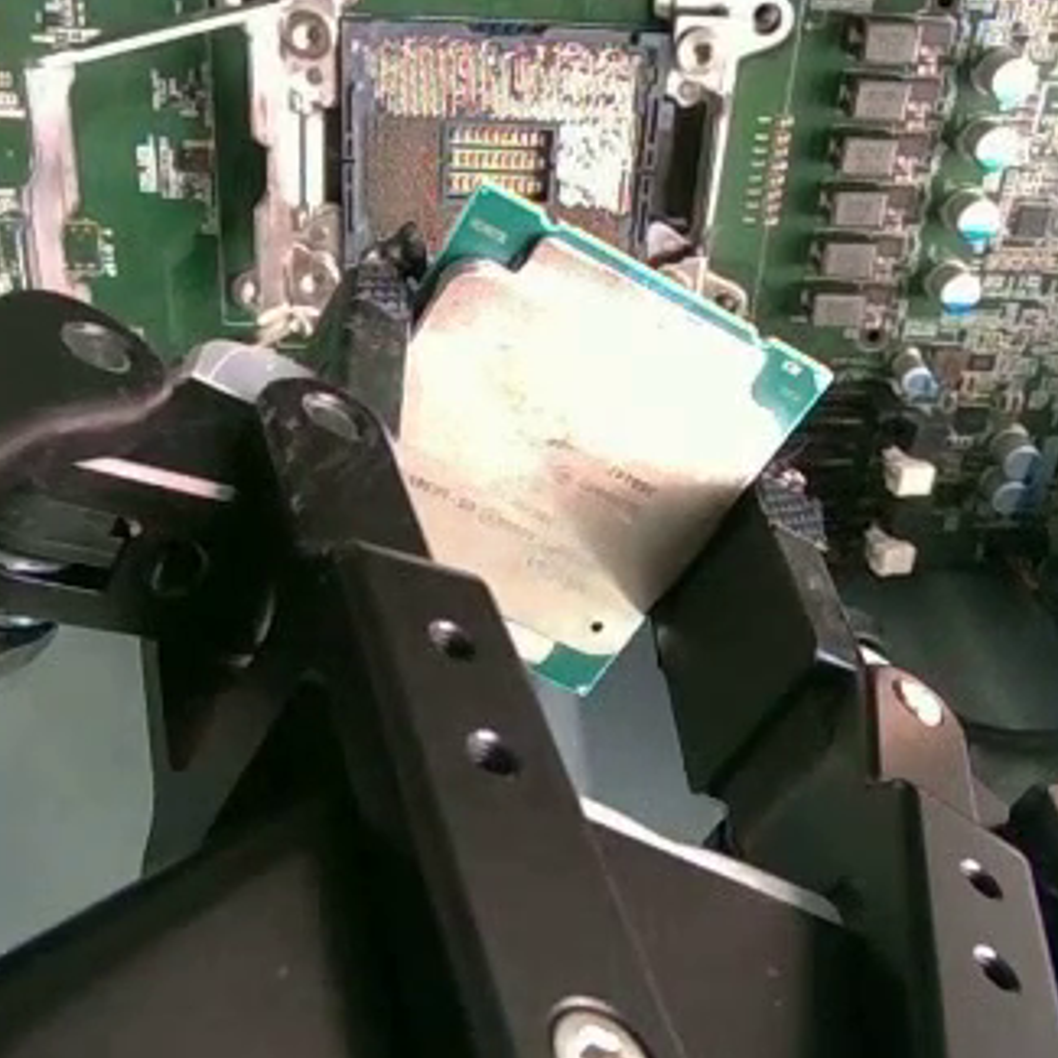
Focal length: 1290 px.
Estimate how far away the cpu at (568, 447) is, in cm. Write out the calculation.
Real size ≈ 4.0 cm
Edges: (409, 346), (708, 536)
Apparent size = √((708 - 409)² + (536 - 346)²) = 354 px
Distance from the camera = focal length · real size / apparent size = 1290 · 4.0 / 354 = 14.6 cm
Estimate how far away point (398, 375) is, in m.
0.13
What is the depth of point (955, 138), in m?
0.24
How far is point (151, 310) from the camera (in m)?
0.26
